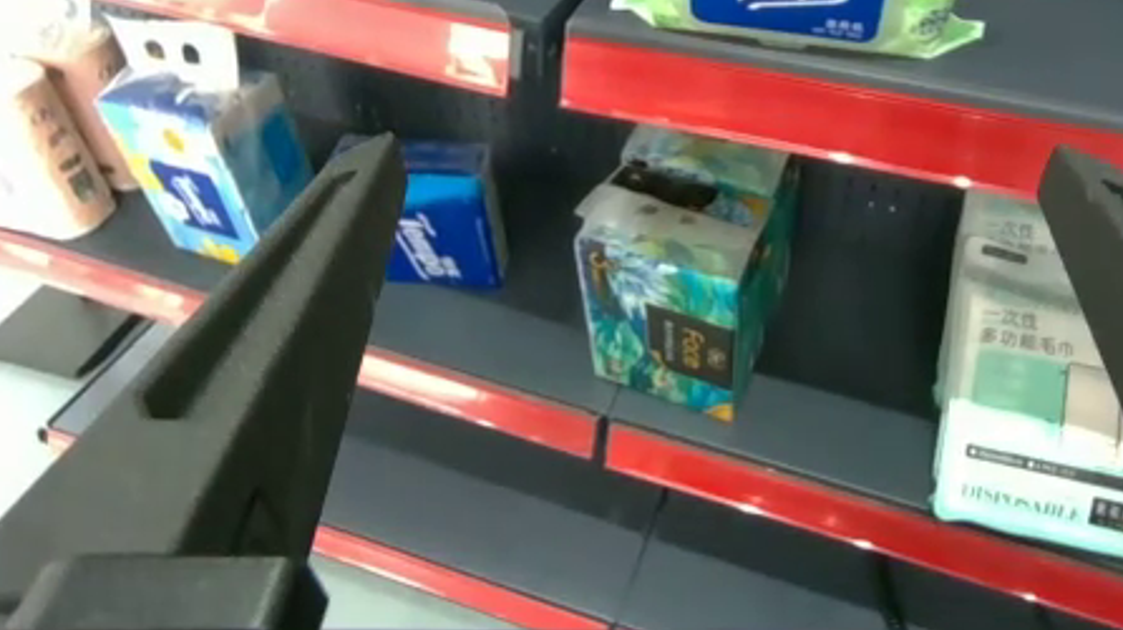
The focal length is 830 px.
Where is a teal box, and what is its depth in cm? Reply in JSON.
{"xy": [210, 147], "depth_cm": 68.6}
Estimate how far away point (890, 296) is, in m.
0.778
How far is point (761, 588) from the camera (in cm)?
89.5
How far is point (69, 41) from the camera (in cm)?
80.2
